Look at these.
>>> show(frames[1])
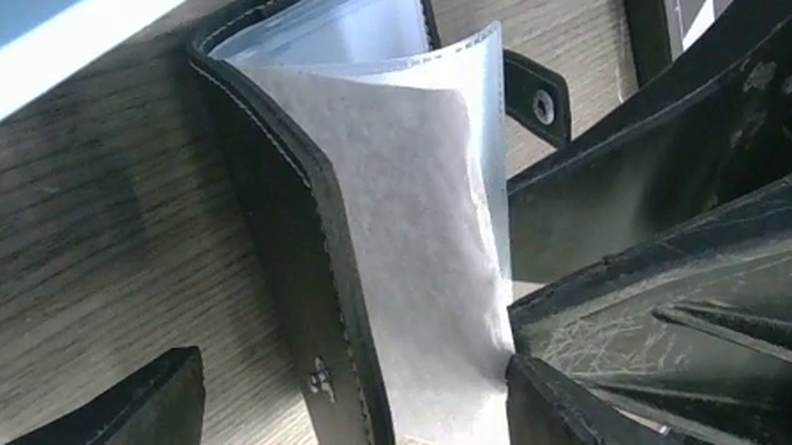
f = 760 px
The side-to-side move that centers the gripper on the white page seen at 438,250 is 1.6 cm to the right.
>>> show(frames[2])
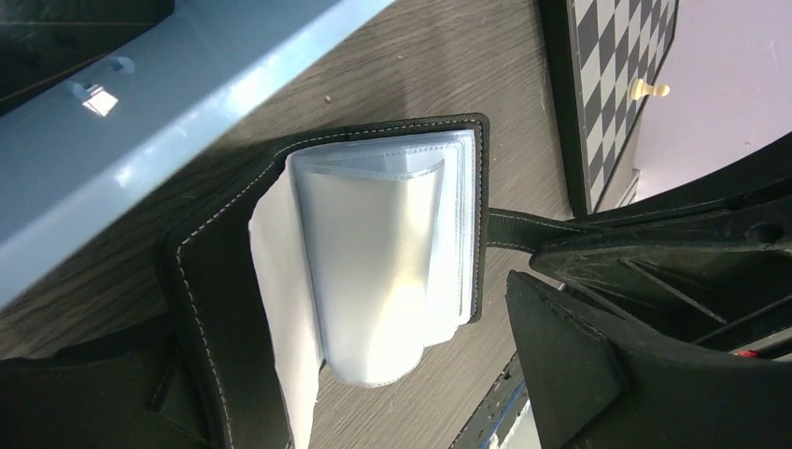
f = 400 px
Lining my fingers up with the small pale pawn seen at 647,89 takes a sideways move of 26.8 cm to the right.
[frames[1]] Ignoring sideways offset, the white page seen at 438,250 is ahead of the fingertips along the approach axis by 0.8 cm.
